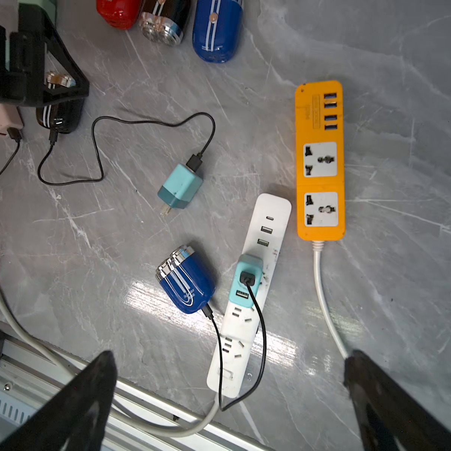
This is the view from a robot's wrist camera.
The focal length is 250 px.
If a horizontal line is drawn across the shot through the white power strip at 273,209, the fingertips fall below it.
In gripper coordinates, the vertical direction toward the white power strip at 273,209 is down.
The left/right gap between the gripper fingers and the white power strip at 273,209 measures 0.04 m to the right.
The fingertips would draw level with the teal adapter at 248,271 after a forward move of 0.13 m.
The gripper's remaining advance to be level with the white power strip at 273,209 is 0.20 m.
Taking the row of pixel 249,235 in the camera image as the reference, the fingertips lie below it.
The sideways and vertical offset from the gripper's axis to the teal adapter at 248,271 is 0.01 m to the right and 0.06 m down.
